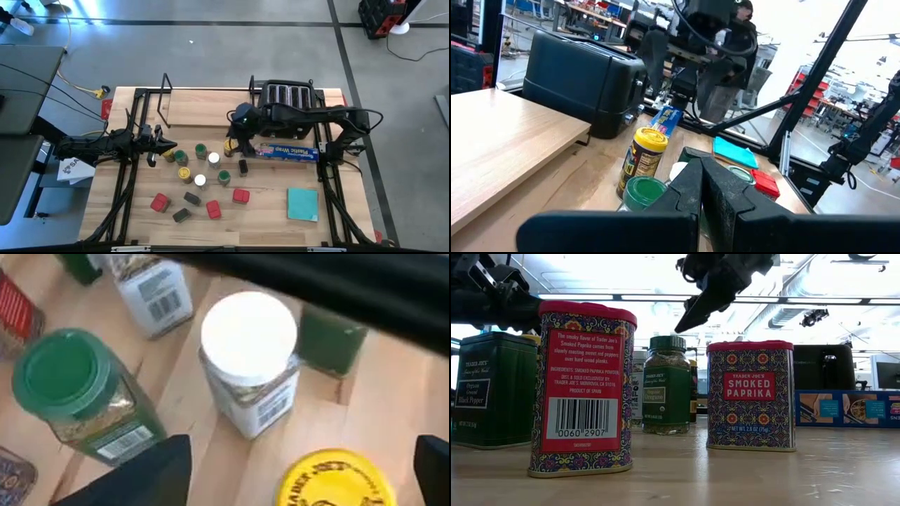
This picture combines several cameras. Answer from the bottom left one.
Looking at this photo, what's the depth of the white-lidded jar near [249, 345]?
184 mm.
Give an estimate of the distance between the white-lidded jar near [249, 345] and the point at [327, 407].
121 mm.
Camera distance of the point at [160, 412]?
293 mm.
Is the point at [210, 441] nearer to the camera than the point at [149, 425], or the other way round?
The point at [149, 425].
